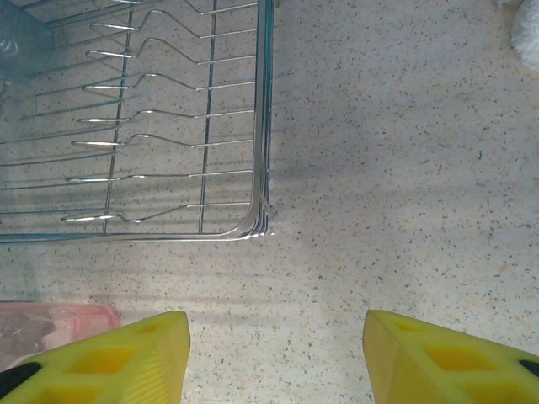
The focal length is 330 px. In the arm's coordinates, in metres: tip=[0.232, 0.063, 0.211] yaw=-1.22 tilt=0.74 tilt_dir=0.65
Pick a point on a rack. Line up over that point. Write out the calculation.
Rack: pixel (137, 138)
Where the gripper would land: (338, 300)
Offset right in the picture ≈ -0.216 m
Offset up in the picture ≈ 0.179 m
Picture right, in the arm's axes = (cos(yaw), sin(yaw)) = (cos(-1.22), sin(-1.22)) = (0.344, -0.939)
Picture up, in the arm's axes = (-sin(yaw), cos(yaw)) = (0.939, 0.344)
Move = offset right * picture right + offset up * picture up = -0.216 * (0.344, -0.939) + 0.179 * (0.939, 0.344) = (0.094, 0.264) m
Goal = tip + move = (0.232, 0.063) + (0.094, 0.264) = (0.326, 0.327) m
Length of the move = sqrt(0.094^2 + 0.264^2) = 0.280 m
Lined up to begin with (within 0.02 m)? 0.280 >= 0.02, so no
